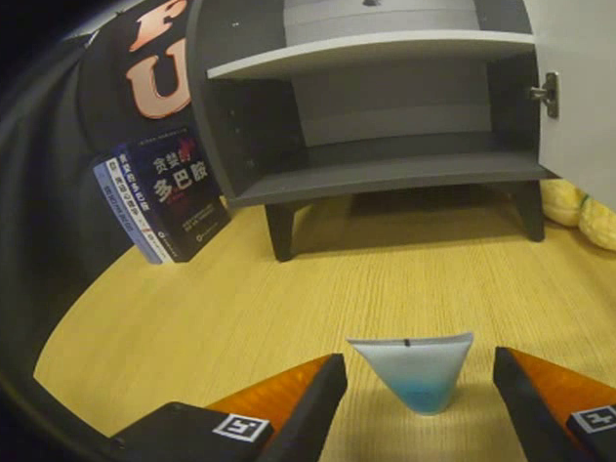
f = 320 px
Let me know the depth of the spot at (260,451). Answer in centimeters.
7.0 centimetres

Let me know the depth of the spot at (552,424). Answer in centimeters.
5.6 centimetres

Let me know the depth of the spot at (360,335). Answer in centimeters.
27.9 centimetres

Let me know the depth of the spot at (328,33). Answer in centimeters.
53.5 centimetres

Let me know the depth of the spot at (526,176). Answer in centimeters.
29.0 centimetres

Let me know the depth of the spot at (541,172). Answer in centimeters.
28.6 centimetres

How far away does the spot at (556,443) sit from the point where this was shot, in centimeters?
4.7 centimetres

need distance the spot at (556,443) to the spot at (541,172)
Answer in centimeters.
34.3 centimetres

